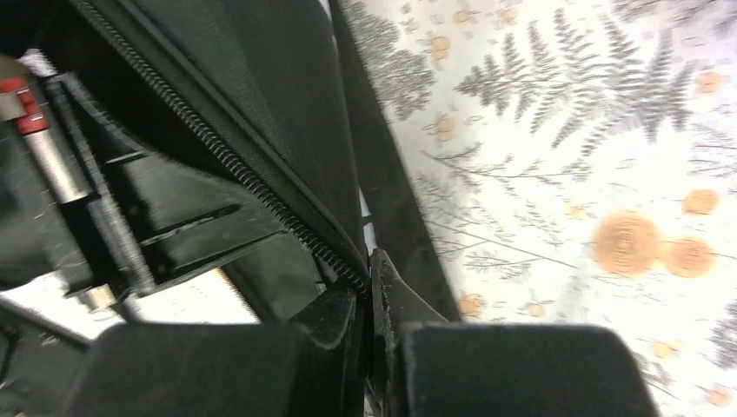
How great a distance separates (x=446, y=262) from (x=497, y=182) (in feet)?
0.228

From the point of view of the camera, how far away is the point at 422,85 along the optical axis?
0.277 metres

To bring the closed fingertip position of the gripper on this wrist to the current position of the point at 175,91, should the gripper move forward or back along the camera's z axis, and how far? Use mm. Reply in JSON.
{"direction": "back", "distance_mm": 62}

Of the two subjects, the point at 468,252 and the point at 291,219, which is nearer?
the point at 291,219

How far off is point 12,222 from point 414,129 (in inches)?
8.94

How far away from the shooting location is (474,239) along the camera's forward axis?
276 millimetres

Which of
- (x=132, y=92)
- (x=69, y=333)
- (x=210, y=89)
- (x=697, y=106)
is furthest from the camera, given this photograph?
(x=69, y=333)

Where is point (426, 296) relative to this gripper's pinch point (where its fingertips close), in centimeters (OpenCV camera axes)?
(4.1, 4.3, 12.6)

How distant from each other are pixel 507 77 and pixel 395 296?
0.229 m

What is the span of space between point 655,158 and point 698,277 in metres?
0.088

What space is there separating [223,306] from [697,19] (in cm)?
40.1

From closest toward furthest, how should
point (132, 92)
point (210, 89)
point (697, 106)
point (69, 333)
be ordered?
point (210, 89)
point (132, 92)
point (697, 106)
point (69, 333)

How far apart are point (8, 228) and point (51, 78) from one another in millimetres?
62

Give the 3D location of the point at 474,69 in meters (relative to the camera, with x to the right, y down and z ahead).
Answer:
(0.074, -0.104, 0.272)

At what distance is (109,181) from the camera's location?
15.8 centimetres

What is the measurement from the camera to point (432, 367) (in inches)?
1.24

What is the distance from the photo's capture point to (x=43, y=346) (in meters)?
0.324

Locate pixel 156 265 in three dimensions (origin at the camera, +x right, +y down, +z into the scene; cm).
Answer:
(-9.8, 2.4, 16.9)

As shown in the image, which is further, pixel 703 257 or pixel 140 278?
pixel 703 257

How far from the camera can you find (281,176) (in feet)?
0.316

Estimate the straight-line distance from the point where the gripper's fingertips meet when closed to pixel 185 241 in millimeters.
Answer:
91

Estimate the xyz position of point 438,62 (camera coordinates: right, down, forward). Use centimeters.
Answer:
(4.9, -11.0, 27.5)

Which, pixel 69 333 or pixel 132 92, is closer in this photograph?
pixel 132 92

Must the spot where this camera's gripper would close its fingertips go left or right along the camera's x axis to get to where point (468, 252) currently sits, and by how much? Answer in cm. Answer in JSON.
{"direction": "right", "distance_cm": 7.2}

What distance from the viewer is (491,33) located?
26.9 centimetres

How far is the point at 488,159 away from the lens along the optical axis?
0.273 m

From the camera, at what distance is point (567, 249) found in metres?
0.268
